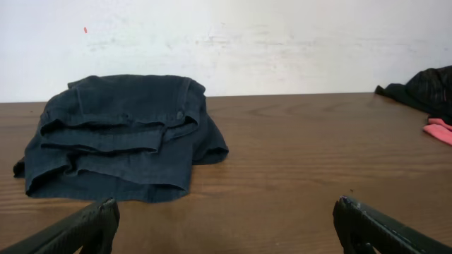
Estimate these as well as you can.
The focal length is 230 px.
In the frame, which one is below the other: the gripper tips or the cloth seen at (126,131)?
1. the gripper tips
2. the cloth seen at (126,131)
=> 1.
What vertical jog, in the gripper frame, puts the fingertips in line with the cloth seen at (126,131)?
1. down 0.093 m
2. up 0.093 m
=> 1.
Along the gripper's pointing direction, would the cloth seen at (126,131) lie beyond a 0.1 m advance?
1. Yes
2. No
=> 1.
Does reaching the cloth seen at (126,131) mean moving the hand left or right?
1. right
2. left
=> 2.
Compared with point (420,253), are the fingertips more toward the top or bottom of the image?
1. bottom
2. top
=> 2.
